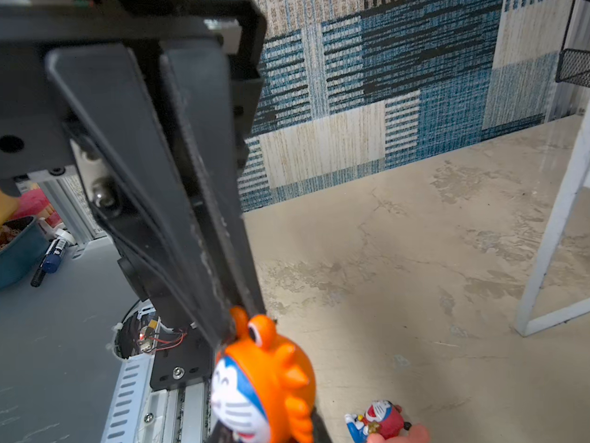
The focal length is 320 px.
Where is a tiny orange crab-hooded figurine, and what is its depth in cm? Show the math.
Pixel: (261, 384)
Edges: (213, 411), (310, 415)
Span in the image = √((310 − 213)² + (415 − 411)²) = 97 px
Real span ≈ 2.5 cm
Distance = focal length × real span ÷ span in the image = 320 × 2.5 ÷ 97 = 8.2 cm
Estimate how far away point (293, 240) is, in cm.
51.2
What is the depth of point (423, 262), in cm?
40.9
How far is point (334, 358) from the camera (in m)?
0.335
